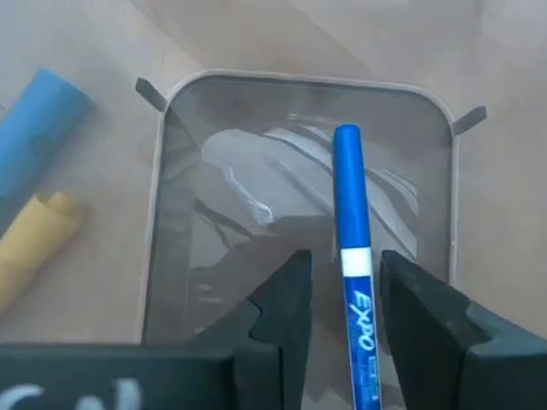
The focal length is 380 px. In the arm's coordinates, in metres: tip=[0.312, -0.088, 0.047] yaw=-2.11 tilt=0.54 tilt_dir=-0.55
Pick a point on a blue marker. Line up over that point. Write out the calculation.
Blue marker: at (350, 245)
Going straight down, the gripper lands at: (349, 276)
Gap right in the image ≈ 0.000 m
Gap up in the image ≈ 0.008 m
Image right, in the arm's axes = (cos(yaw), sin(yaw)) = (cos(-2.11), sin(-2.11)) = (-0.513, -0.858)
Image up, in the arm's axes = (-sin(yaw), cos(yaw)) = (0.858, -0.513)
Move = gap right * image right + gap up * image up = 0.000 * (-0.513, -0.858) + 0.008 * (0.858, -0.513) = (0.007, -0.004) m
New position = tip + move = (0.312, -0.088) + (0.007, -0.004) = (0.319, -0.092) m
Distance to move = sqrt(0.007^2 + (-0.004)^2) = 0.008 m
Already lined up (within 0.02 m)? 0.008 < 0.02, so yes
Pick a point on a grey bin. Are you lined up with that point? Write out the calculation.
Grey bin: at (163, 234)
Going straight down, the gripper lands at: (349, 276)
Gap right in the image ≈ -0.069 m
Gap up in the image ≈ 0.017 m
Image right, in the arm's axes = (cos(yaw), sin(yaw)) = (cos(-2.11), sin(-2.11)) = (-0.513, -0.858)
Image up, in the arm's axes = (-sin(yaw), cos(yaw)) = (0.858, -0.513)
Move = gap right * image right + gap up * image up = -0.069 * (-0.513, -0.858) + 0.017 * (0.858, -0.513) = (0.050, 0.050) m
New position = tip + move = (0.312, -0.088) + (0.050, 0.050) = (0.362, -0.038) m
Distance to move = sqrt(0.050^2 + 0.050^2) = 0.071 m
Lined up (within 0.02 m)? 0.071 >= 0.02, so no
